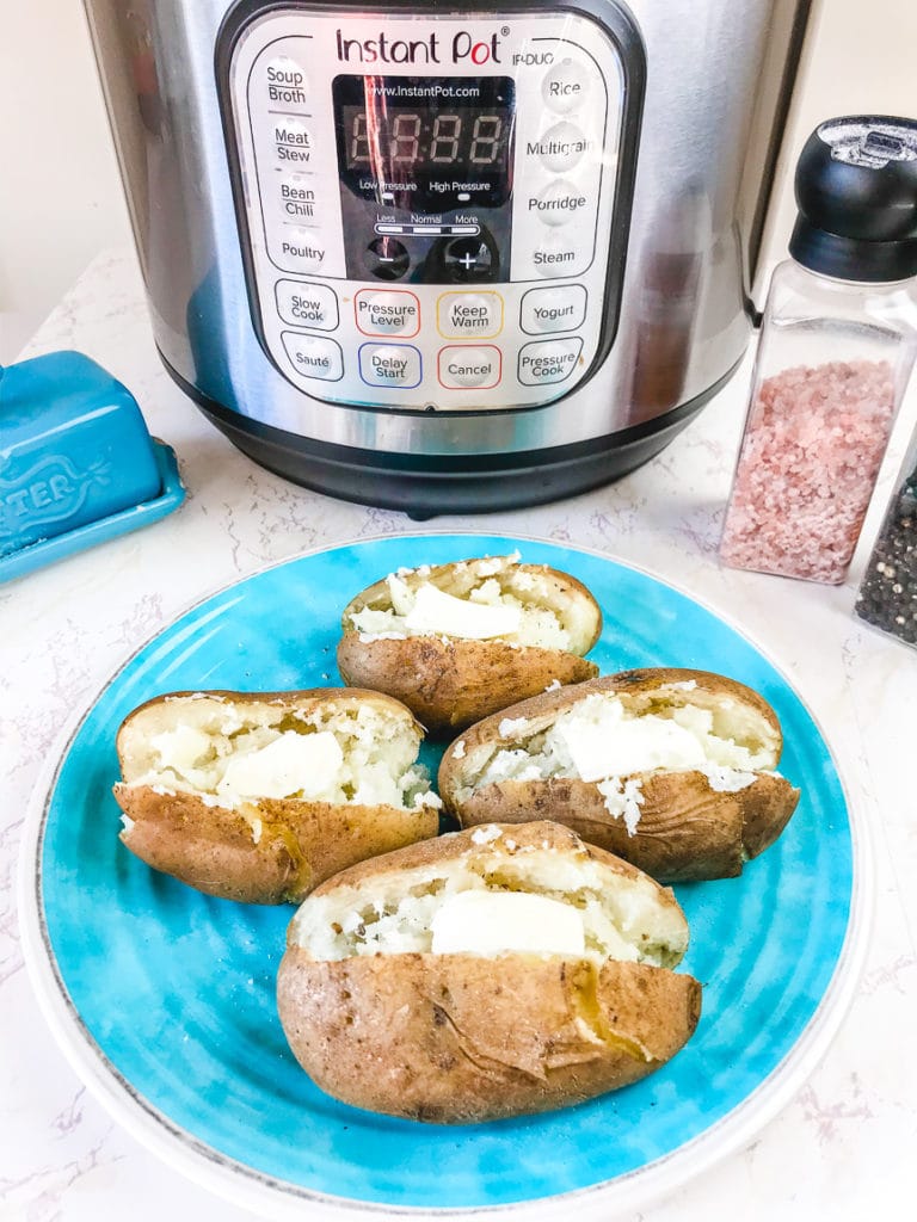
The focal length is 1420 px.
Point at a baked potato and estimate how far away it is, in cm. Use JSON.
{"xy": [487, 976], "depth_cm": 42.9}
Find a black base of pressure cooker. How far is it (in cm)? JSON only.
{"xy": [439, 469], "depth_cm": 58.5}
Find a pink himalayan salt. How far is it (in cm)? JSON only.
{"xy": [808, 468], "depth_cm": 58.1}
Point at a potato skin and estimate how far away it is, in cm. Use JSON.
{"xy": [479, 1031], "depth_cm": 42.4}
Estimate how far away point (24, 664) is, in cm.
58.2
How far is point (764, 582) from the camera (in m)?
0.62
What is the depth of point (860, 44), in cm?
72.9
